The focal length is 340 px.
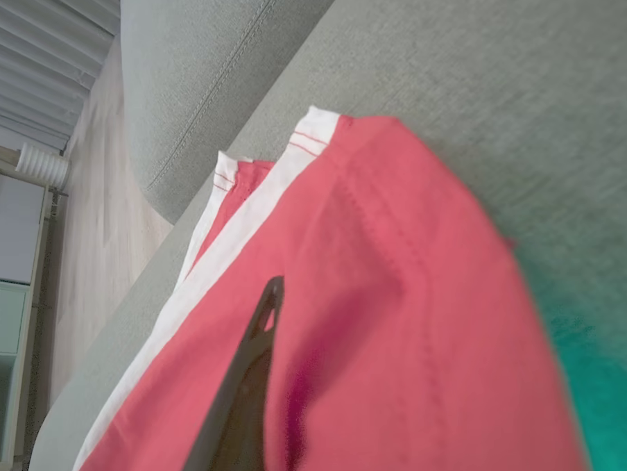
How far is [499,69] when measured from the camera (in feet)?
0.34

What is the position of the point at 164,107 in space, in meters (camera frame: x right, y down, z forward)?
(-0.176, -0.151, 0.399)

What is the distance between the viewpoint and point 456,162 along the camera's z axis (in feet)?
0.34

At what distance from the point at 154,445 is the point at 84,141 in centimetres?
321.9

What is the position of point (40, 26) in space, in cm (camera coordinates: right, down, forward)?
(-224.6, -173.6, 266.7)

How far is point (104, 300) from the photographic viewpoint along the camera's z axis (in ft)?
4.64

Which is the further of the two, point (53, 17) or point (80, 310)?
point (53, 17)

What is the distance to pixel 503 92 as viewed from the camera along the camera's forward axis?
0.328 feet

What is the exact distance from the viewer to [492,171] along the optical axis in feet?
0.31

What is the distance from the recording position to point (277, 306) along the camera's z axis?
0.09 m

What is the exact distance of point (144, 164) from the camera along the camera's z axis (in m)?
0.43

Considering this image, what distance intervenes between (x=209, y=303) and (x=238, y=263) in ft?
0.07

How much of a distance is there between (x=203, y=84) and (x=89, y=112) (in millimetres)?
3220

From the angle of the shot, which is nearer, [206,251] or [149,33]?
[206,251]

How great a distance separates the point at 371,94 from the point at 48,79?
3949 millimetres

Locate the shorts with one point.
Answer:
(396, 294)

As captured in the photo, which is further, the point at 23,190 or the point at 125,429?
the point at 23,190

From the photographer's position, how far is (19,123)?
307.0 cm
